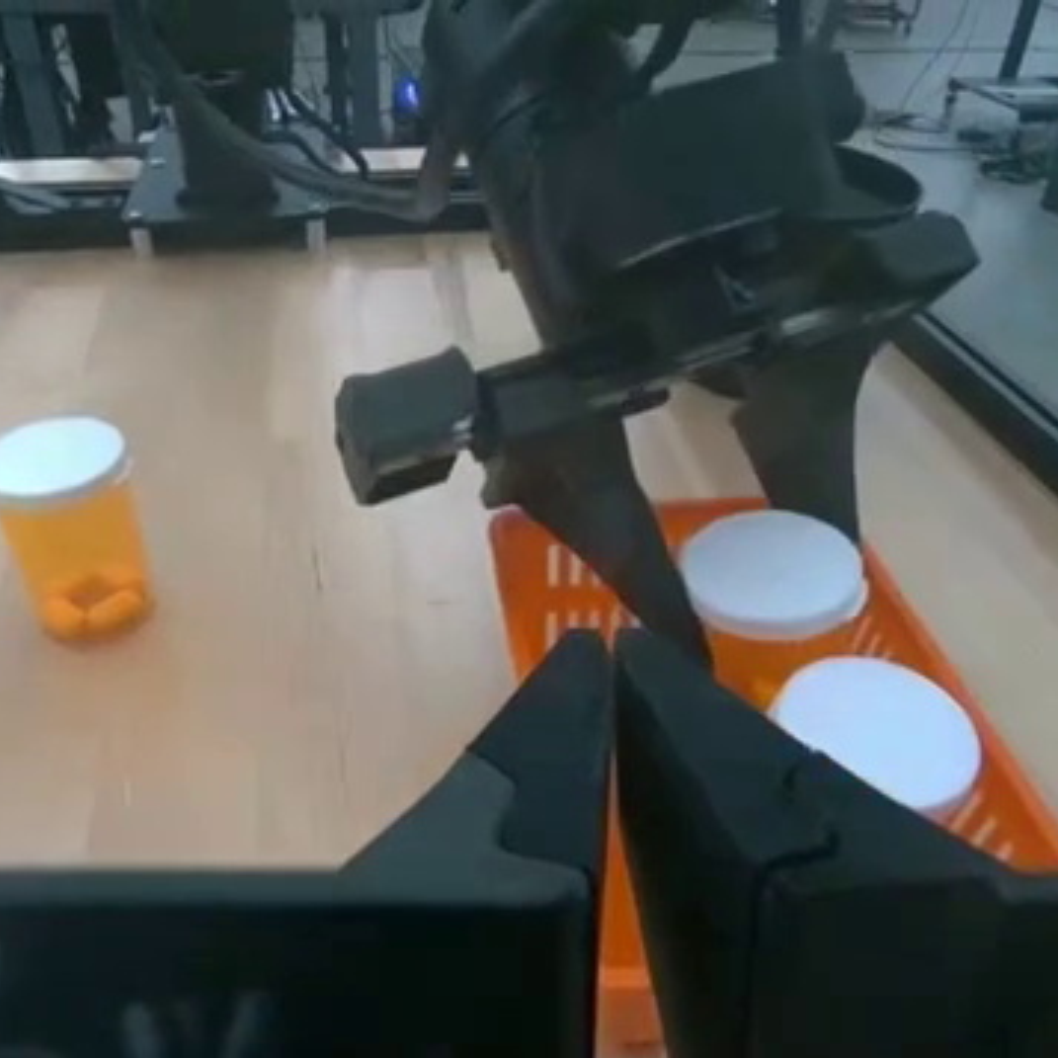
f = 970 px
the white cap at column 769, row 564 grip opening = 4.7 centimetres.
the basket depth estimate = 30.8 centimetres.
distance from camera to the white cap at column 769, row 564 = 26.0 centimetres.
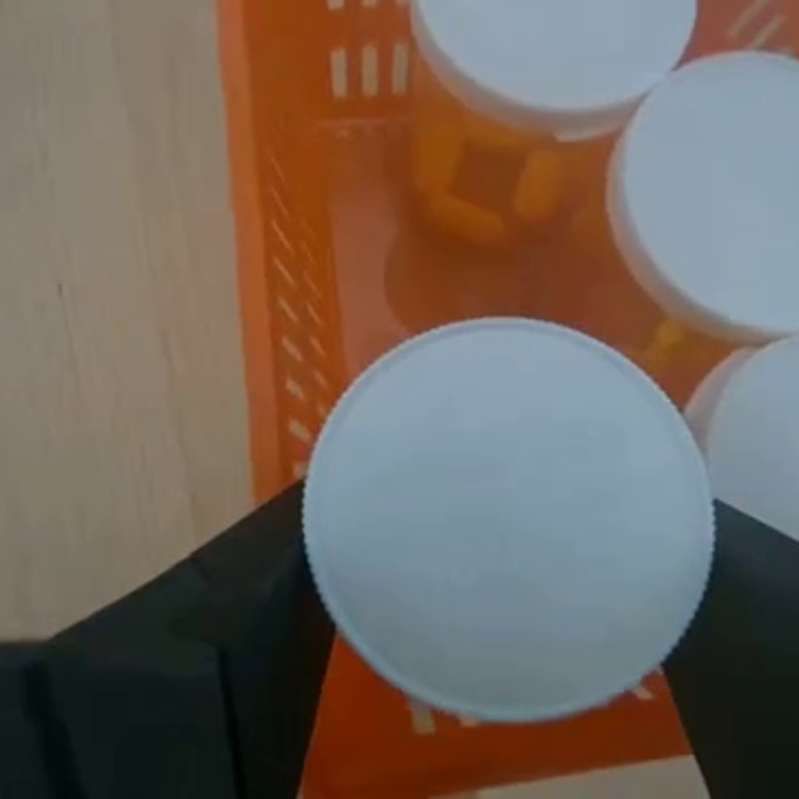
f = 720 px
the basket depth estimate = 16.8 centimetres.
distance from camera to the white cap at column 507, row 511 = 8.4 centimetres.
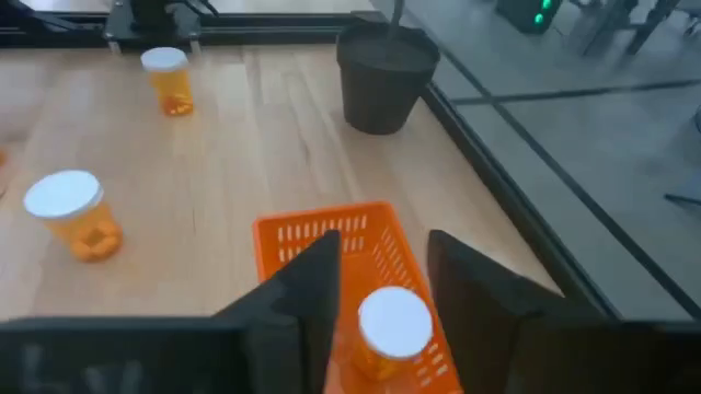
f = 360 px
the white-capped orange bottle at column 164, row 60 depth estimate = 38.5 centimetres.
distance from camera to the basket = 31.3 centimetres.
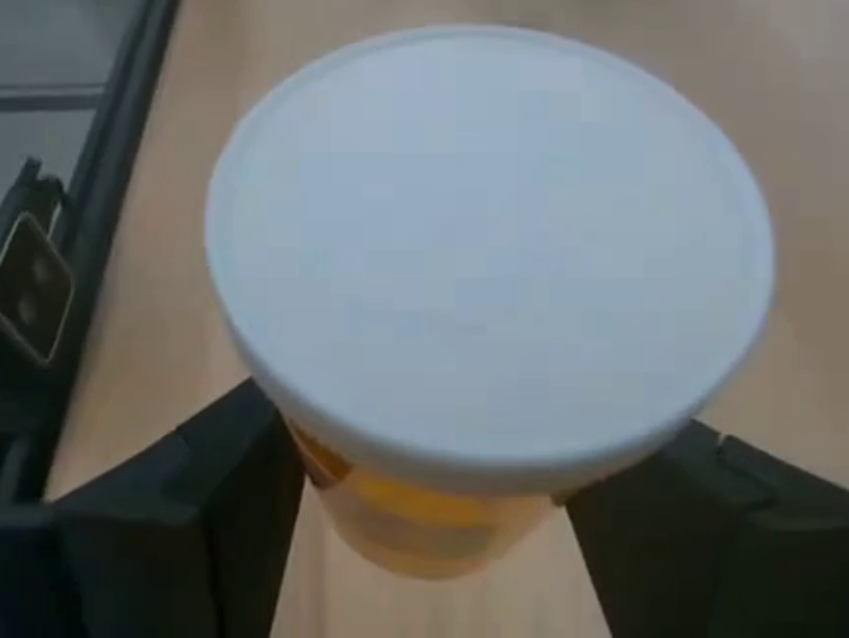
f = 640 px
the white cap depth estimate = 5.3 centimetres.
